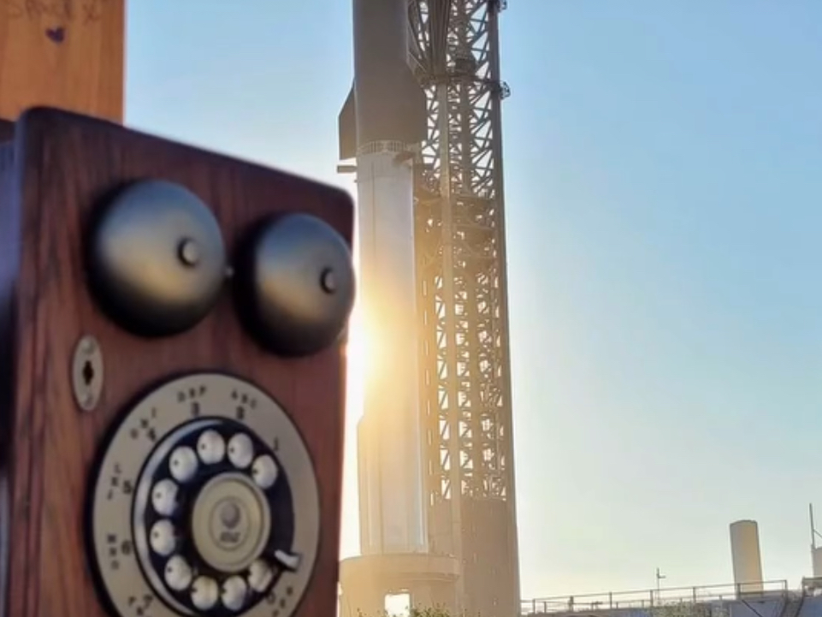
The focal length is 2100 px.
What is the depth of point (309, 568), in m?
1.072
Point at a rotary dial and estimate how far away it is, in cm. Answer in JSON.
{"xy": [204, 518], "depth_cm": 100.3}
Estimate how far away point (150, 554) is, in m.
0.999
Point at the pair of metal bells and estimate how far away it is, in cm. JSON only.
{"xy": [194, 270], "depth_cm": 102.1}
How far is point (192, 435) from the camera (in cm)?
101.7
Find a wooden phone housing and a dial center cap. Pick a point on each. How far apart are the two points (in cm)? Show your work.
Wooden phone housing: pixel (106, 408), depth ≈ 100.2 cm
Dial center cap: pixel (230, 523), depth ≈ 101.3 cm
Gap across the image ≈ 8.1 cm
Depth gap = 101.3 - 100.2 = 1.1 cm
Total distance = sqrt(gap across the image^2 + depth gap^2) = sqrt(8.1^2 + 1.1^2) = 8.2 cm
